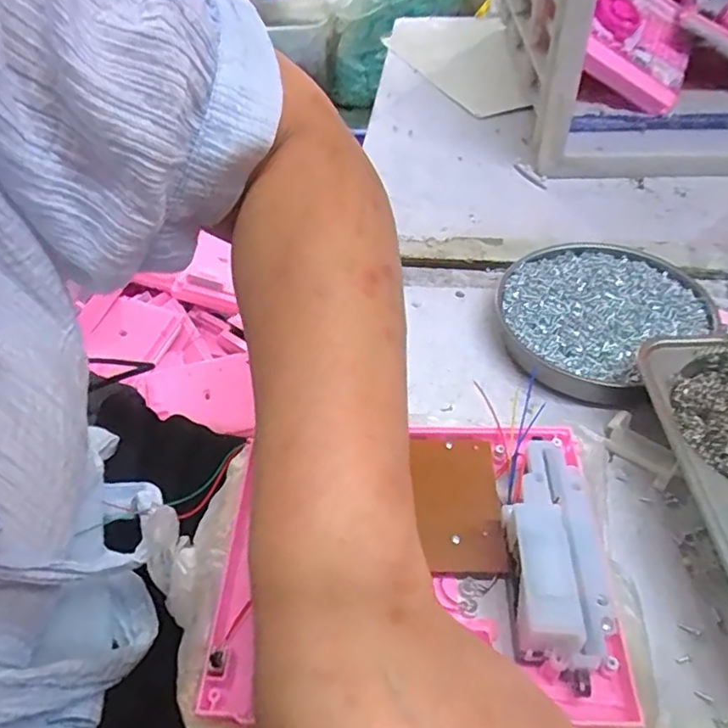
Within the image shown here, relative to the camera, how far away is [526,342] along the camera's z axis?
0.379 meters

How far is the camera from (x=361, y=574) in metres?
0.183

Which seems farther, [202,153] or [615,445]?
[615,445]

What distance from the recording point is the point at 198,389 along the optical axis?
0.828m

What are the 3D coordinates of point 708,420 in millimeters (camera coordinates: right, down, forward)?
(177, 29, 303)

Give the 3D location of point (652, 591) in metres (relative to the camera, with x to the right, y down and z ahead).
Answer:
(0.138, 0.109, 0.283)

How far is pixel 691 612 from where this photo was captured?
0.276 metres

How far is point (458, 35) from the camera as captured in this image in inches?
32.31

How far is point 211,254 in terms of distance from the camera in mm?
998

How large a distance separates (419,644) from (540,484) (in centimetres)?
10.9

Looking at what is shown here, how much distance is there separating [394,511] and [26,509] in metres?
0.140

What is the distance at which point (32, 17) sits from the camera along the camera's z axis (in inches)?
7.71

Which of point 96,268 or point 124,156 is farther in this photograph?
point 96,268

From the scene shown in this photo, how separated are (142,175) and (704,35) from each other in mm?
609

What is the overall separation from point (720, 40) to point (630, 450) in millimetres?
499

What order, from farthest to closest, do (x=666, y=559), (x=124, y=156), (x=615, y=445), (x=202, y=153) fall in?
(x=615, y=445), (x=666, y=559), (x=202, y=153), (x=124, y=156)

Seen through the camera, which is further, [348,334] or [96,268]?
[96,268]

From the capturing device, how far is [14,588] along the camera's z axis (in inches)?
8.95

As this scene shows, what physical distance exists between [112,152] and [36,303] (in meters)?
0.079

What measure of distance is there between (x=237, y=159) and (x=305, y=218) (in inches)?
1.50

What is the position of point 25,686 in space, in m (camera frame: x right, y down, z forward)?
(-0.125, 0.119, 0.221)

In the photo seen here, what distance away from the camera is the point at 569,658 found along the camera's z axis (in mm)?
218

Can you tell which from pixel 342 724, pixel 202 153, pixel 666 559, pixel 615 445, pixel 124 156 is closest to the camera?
pixel 342 724
